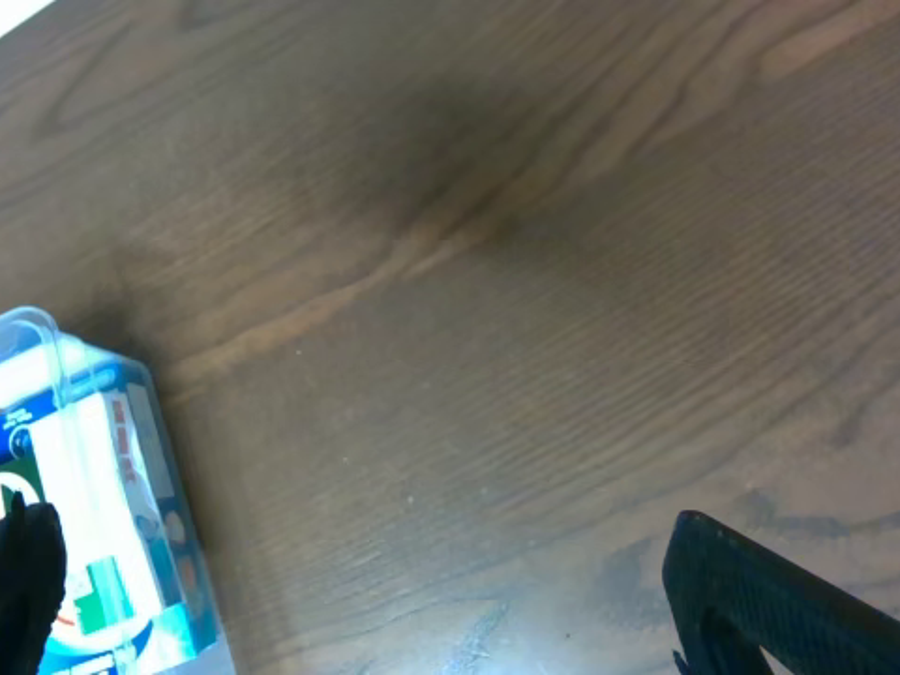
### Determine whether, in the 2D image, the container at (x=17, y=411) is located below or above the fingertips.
above

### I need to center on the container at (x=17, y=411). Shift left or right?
left

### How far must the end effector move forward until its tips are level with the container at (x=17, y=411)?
0.236 meters

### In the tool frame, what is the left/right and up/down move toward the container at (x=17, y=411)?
0.208 meters left; 0.120 meters down

